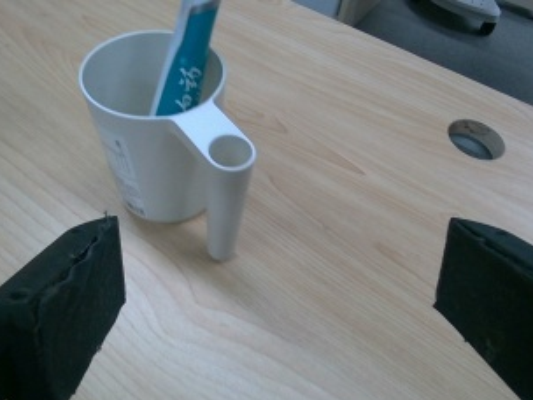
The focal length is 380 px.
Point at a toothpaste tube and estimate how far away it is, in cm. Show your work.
Position in the image: (183, 69)
Endpoints: (169, 52), (204, 63)
Span in pixels = sqrt((204 - 169)**2 + (63 - 52)**2) = 37 px
Real span ~ 1.9 cm
Depth = focal length * real span / span in pixels = 380 * 1.9 / 37 = 19.5 cm
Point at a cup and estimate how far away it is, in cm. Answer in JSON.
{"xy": [176, 181], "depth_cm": 21.8}
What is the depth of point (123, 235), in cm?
25.1
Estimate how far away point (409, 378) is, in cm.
21.6
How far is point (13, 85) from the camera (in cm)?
32.4
